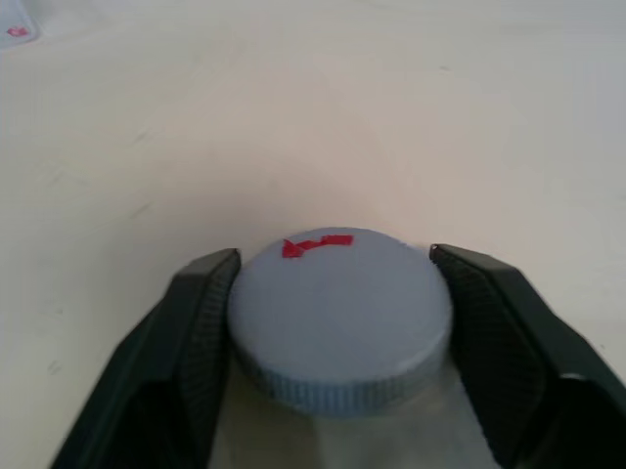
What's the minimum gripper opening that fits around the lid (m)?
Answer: 0.044
